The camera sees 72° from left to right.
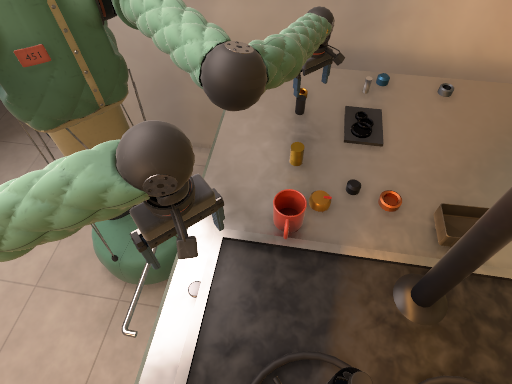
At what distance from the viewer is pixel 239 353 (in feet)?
2.422

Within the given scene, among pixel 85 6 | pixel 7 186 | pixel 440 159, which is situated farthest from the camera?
pixel 440 159

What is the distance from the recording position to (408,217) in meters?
0.946

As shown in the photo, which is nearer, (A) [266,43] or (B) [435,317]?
(A) [266,43]

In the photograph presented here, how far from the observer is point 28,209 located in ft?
1.244

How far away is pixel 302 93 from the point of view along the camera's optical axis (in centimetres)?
124.3

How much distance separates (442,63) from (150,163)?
162.0 cm

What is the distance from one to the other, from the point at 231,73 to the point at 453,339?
70.6 centimetres

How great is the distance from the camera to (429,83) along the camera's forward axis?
1268 mm

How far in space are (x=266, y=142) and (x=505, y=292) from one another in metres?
0.731

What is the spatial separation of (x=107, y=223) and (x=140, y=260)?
0.280 metres

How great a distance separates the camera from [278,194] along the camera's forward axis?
2.932ft

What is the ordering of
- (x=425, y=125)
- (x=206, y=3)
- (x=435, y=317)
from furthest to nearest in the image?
1. (x=206, y=3)
2. (x=425, y=125)
3. (x=435, y=317)

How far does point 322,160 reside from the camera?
1067 mm

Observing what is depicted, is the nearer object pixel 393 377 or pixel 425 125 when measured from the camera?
pixel 393 377

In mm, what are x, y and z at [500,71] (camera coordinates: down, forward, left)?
(-533, 1552, -1081)

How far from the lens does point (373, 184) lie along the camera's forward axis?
1011 millimetres

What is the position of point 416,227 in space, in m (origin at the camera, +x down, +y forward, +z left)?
(0.094, 0.928, -0.424)

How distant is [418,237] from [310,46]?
21.63 inches

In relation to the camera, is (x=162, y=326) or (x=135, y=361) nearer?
(x=162, y=326)

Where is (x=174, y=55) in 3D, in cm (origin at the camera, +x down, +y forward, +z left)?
(-26.0, 67.0, 15.5)

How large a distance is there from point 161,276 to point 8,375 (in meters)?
0.762

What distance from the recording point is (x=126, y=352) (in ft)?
5.234
